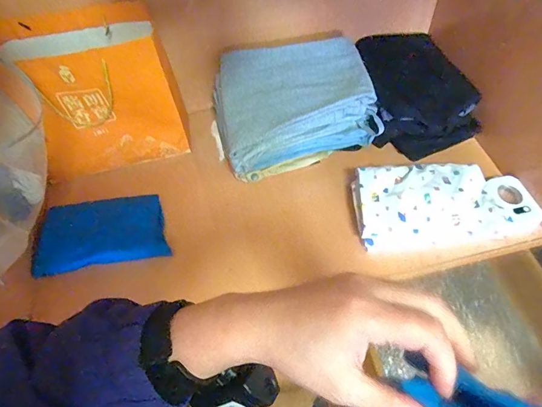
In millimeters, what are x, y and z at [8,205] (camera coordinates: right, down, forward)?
(-451, 3, 677)

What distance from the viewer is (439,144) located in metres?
0.859

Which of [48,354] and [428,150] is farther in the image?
[428,150]

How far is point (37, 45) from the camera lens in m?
0.772

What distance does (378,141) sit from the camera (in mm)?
858

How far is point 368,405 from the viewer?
215mm

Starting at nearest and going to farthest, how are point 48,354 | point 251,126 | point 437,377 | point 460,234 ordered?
point 437,377 → point 48,354 → point 460,234 → point 251,126

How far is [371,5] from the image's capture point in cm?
91.6

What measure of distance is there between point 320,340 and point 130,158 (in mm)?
767

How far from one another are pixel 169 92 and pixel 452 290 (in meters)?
0.770

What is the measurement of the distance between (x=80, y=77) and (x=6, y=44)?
0.720ft

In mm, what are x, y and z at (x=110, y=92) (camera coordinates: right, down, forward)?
(-309, -212, 758)

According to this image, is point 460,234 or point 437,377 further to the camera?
point 460,234

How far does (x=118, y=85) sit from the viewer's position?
29.43 inches

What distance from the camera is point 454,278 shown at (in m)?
0.920

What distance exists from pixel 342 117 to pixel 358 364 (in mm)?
656

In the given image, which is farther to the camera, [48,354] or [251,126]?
[251,126]

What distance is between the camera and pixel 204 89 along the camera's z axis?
97.2cm

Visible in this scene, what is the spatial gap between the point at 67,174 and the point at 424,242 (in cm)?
74.9

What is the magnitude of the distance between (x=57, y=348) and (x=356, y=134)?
69.7 centimetres

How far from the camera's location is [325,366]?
220 millimetres

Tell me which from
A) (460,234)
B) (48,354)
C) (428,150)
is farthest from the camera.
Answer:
(428,150)

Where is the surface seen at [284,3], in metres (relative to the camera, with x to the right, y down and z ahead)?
(0.030, -0.455, 0.898)
